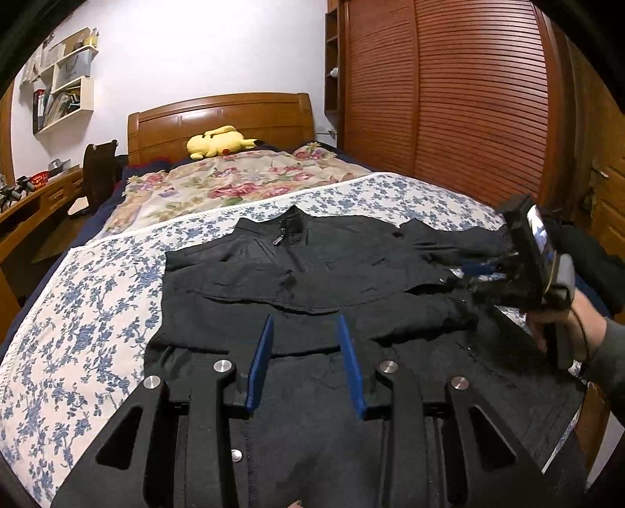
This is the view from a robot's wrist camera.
Does the headboard at (217, 122) appear closer to the camera than the point at (300, 367) in this picture? Reply YES or NO.

NO

Does the point at (299, 406) appear closer to the camera than the point at (132, 412) in this picture? Reply YES or NO.

NO

Does the point at (360, 356) appear closer to the camera than the point at (359, 112) in this picture? Reply YES or NO.

YES

Does the point at (442, 142) appear closer to the camera than the point at (233, 372) in this picture? Reply YES or NO.

NO

Give an estimate of the distance between the point at (299, 406) and the headboard at (217, 122).

1.69 m

Now find how far the point at (132, 412) is from the point at (233, 372).

0.04 m

